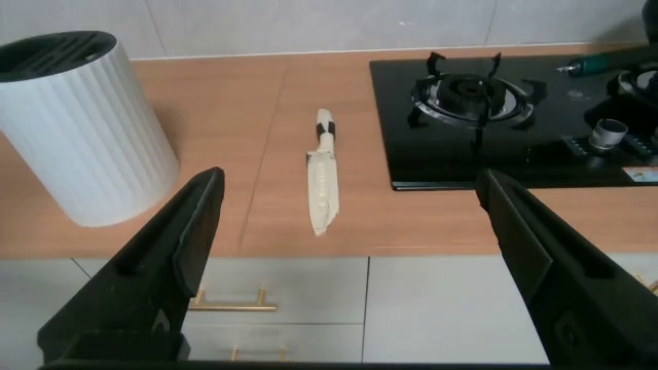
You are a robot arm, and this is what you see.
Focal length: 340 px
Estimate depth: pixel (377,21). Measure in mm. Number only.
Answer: 757
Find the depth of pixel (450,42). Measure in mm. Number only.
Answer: 789
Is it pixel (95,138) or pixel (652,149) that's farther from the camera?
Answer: pixel (652,149)
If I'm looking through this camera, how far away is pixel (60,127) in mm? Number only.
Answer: 328
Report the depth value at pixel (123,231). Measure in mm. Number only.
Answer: 413
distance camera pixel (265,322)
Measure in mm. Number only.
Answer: 576
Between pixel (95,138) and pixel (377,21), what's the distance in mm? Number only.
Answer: 632
